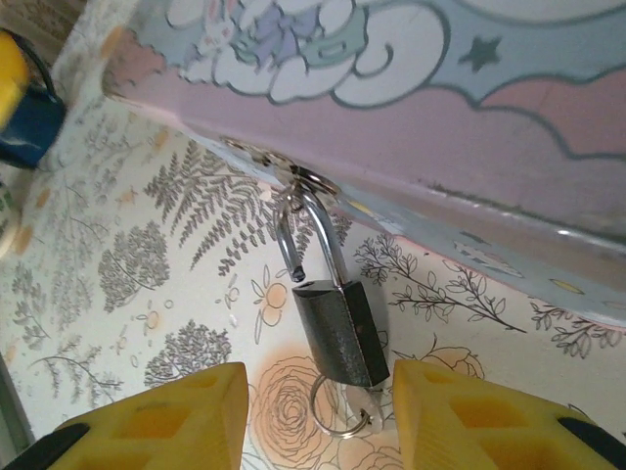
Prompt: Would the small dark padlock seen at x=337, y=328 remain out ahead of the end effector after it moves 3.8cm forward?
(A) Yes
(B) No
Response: B

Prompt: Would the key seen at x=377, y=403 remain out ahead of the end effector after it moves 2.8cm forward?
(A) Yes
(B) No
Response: B

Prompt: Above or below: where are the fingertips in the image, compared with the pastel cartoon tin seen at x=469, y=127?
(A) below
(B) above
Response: A

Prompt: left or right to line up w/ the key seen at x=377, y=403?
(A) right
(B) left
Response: A

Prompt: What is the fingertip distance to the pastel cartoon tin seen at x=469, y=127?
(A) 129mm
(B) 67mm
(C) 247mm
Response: B

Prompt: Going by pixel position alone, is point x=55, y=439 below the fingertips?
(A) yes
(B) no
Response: A

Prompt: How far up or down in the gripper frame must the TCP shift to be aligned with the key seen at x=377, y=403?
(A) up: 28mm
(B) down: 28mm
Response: B

